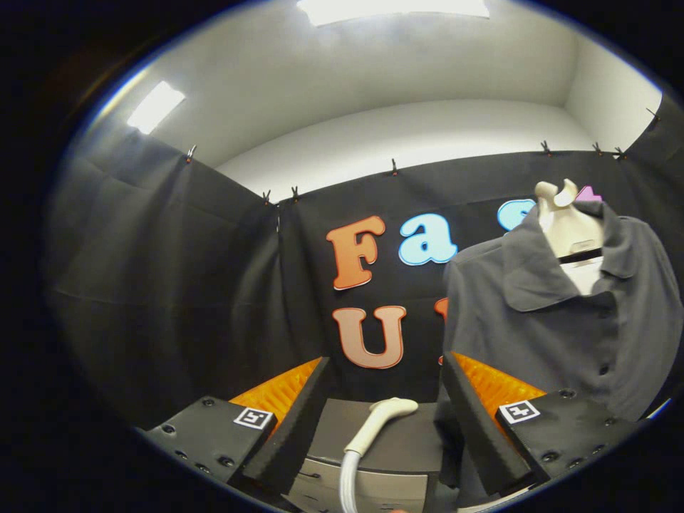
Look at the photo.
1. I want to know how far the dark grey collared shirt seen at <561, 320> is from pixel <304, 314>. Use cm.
Close to 115.7 centimeters.
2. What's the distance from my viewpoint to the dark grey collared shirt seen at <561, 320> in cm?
Close to 18.0 centimeters.
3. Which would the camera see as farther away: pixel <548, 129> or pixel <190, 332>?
pixel <548, 129>
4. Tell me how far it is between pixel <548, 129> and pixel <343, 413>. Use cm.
Best guess: 206.2 centimeters.
